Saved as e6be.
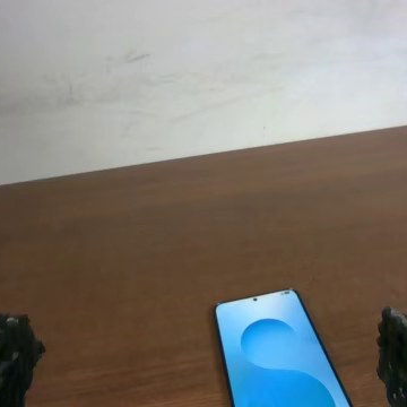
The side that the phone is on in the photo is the right.
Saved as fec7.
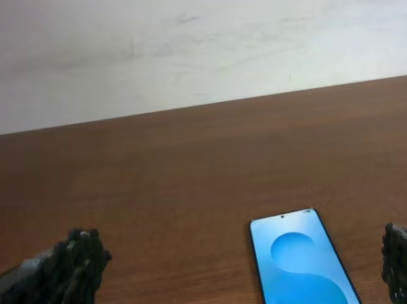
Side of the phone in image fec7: right.
